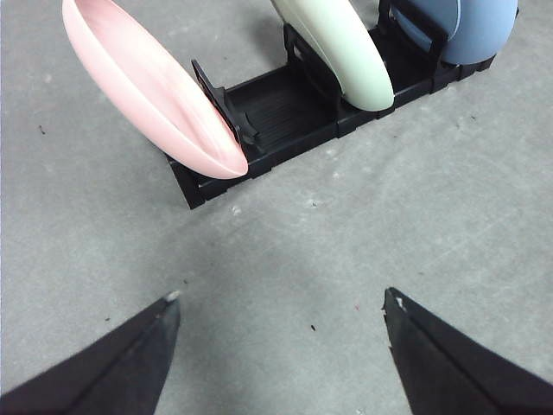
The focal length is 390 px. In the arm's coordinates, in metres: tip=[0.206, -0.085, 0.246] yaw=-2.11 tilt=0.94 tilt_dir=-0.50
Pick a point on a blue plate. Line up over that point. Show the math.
Blue plate: pixel (471, 29)
Where the gripper would land: (303, 401)
Offset right in the image ≈ 0.179 m
Offset up in the image ≈ 0.314 m
Image right, in the arm's axes = (cos(yaw), sin(yaw)) = (cos(-2.11), sin(-2.11)) = (-0.513, -0.858)
Image up, in the arm's axes = (-sin(yaw), cos(yaw)) = (0.858, -0.513)
Move = offset right × image right + offset up × image up = 0.179 × (-0.513, -0.858) + 0.314 × (0.858, -0.513) = (0.178, -0.315) m
Goal = tip + move = (0.206, -0.085) + (0.178, -0.315) = (0.384, -0.400) m
Distance to move = √(0.178² + (-0.315)²) = 0.362 m
Lined up already (within 0.02 m)? 0.362 ≥ 0.02, so no
